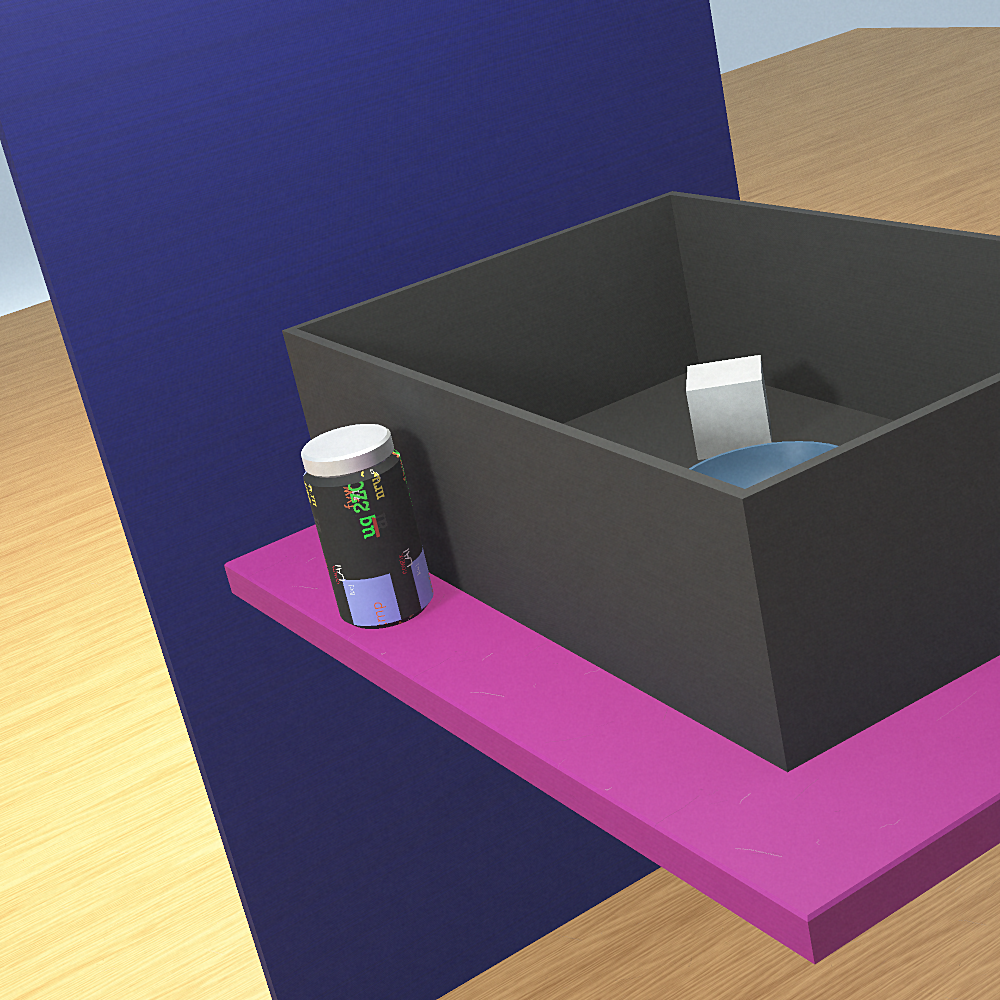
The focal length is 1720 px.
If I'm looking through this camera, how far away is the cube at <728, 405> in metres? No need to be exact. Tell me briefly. Maybe 1.4 m.
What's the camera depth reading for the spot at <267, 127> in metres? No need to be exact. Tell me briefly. It's roughly 1.6 m from the lens.
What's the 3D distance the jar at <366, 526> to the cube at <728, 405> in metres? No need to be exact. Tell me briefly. Around 0.3 m, point to point.
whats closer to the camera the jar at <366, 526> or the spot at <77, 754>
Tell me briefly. The jar at <366, 526> is the nearer one.
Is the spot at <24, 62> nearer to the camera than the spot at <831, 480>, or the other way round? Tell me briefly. The spot at <831, 480> is the nearer one.
